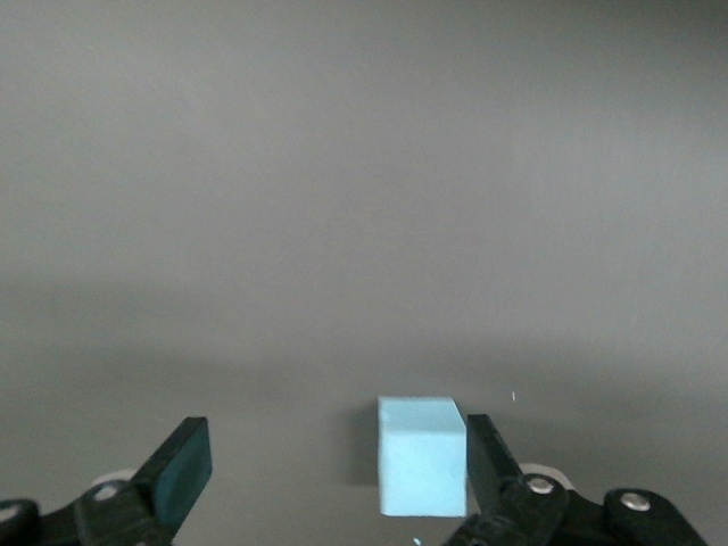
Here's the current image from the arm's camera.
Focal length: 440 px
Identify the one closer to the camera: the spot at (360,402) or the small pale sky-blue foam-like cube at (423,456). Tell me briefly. The small pale sky-blue foam-like cube at (423,456) is closest.
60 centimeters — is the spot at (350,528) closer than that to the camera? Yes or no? Yes
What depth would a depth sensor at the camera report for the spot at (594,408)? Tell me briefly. Maybe 35.2 centimeters.
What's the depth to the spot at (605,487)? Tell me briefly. It's roughly 36.0 centimeters from the lens.
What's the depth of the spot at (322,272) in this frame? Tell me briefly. Depth: 33.9 centimeters.
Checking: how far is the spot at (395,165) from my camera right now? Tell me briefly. Roughly 32.8 centimeters.
